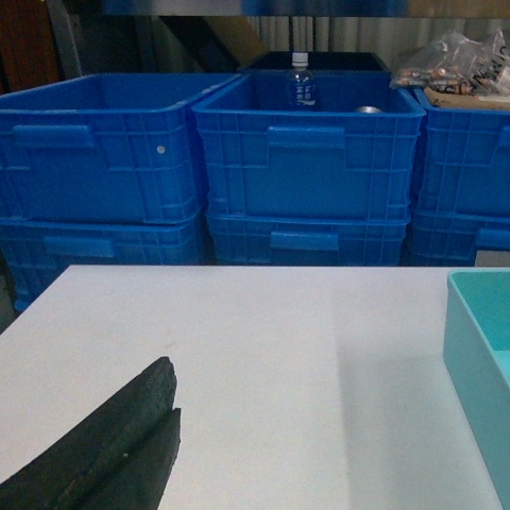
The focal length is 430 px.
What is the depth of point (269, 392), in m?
0.420
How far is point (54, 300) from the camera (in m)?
0.550
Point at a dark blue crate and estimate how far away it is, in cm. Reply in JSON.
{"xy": [262, 241], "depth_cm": 67.1}
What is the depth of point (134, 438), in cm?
8.1
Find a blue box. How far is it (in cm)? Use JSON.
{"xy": [445, 239], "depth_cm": 69.6}
